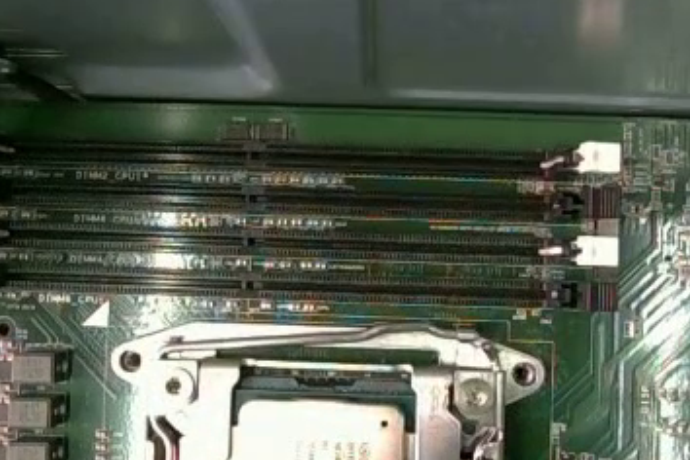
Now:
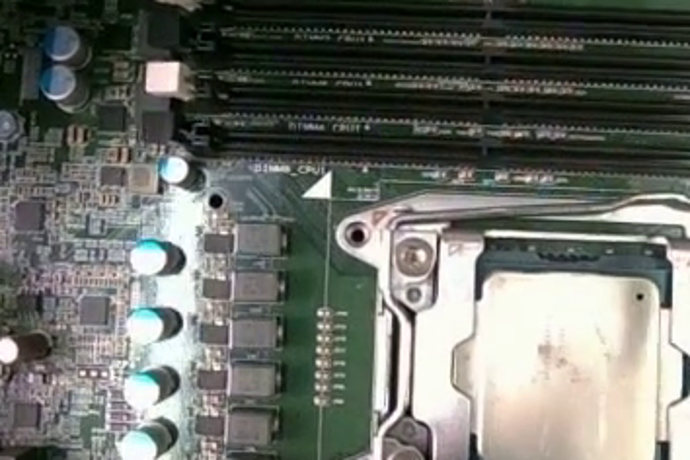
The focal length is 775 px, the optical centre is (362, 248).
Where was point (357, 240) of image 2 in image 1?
[131, 366]
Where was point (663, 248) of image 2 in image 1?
[408, 376]
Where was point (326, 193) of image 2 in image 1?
[104, 322]
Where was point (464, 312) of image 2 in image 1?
[222, 437]
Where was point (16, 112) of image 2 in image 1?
out of view
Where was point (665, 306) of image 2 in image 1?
[410, 431]
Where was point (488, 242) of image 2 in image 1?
[245, 371]
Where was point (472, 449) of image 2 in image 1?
out of view
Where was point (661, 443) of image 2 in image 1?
out of view
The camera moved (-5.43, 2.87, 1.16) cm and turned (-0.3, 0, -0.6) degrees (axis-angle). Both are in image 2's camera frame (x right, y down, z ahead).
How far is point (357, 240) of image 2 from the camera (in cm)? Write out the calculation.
Same point in image 1: (131, 366)
Lens distortion: small
Without the rotation = (131, 366) rotated by (0.3, 0, 0.6) degrees = (130, 359)
Shift in x = 130 - 357 = -227 px
Pixels from centre = 130 - 362 = -232 px
Depth = (focal length · move right - pixels from centre · move ahead) / shift = (775 · (-5.43) - (-232) · 1.16) / (-227) = (-4208.25 - (-269.12)) / (-227) = -3939.13 / (-227) = 17.4 cm
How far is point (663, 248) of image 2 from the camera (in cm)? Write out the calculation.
Same point in image 1: (408, 376)
Lens distortion: small
Without the rotation = (408, 376) rotated by (0.3, 0, 0.6) degrees = (407, 372)
Shift in x = 407 - 663 = -256 px
Pixels from centre = 407 - 362 = 45 px
Depth = (focal length · move right - pixels from centre · move ahead) / shift = (775 · (-5.43) - 45 · 1.16) / (-256) = (-4208.25 - 52.2) / (-256) = -4260.45 / (-256) = 16.6 cm
